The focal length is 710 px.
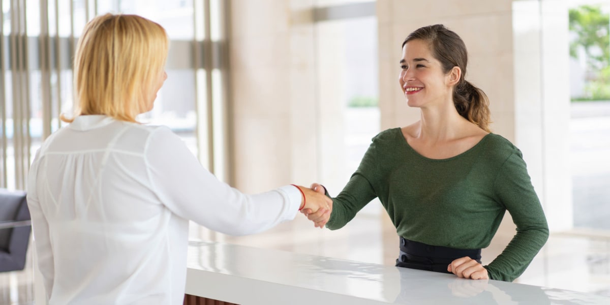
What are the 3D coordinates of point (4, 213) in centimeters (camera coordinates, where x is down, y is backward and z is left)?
(59, -685, 291)

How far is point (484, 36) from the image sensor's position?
8.73m

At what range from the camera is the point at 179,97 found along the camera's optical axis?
1186 cm

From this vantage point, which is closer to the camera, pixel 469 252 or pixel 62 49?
pixel 469 252

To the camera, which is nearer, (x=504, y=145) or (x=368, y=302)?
(x=368, y=302)

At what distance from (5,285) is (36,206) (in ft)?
18.3

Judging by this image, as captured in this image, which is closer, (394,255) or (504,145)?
(504,145)

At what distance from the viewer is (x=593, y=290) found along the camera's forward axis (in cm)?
593

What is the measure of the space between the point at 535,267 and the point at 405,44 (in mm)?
4643

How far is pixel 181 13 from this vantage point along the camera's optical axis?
11.8 metres

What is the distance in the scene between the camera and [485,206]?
2.73 metres

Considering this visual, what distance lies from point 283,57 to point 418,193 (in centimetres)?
866

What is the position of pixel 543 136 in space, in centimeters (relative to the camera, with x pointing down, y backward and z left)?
(-19, -889, -299)

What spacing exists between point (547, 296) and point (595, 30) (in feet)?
26.4

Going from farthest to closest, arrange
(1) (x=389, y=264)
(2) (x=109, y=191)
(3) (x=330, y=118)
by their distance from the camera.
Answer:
(3) (x=330, y=118) → (1) (x=389, y=264) → (2) (x=109, y=191)

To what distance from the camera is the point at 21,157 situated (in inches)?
386

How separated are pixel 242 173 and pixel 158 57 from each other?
1047 cm

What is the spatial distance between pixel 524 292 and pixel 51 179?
1.34 m

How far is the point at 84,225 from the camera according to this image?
1738 mm

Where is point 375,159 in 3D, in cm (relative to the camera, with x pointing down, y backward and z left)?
(3, -304, -30)

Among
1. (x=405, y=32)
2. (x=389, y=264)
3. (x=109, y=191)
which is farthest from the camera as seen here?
(x=405, y=32)

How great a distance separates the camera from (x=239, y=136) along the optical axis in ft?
40.0

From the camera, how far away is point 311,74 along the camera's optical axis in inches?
452
